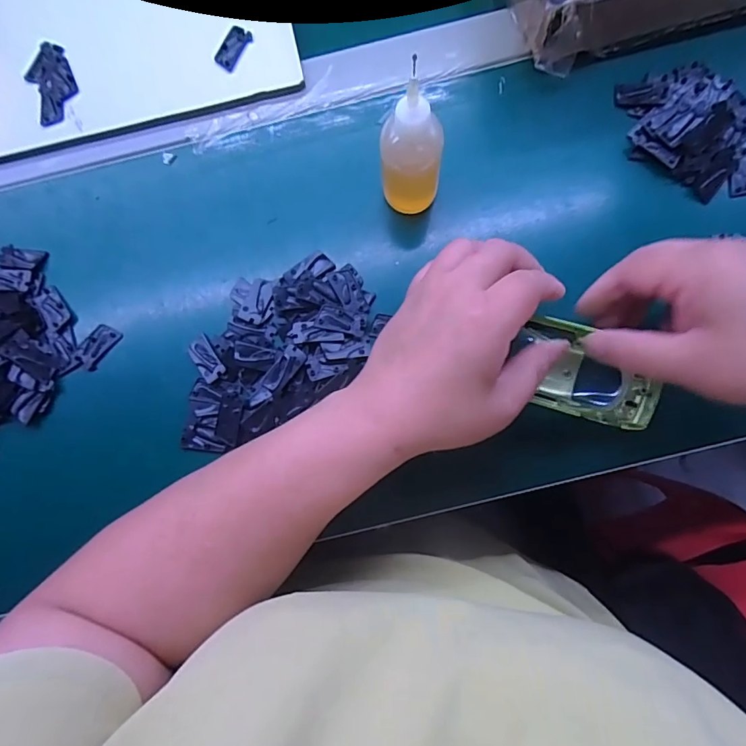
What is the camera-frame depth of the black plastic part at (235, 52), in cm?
35.8
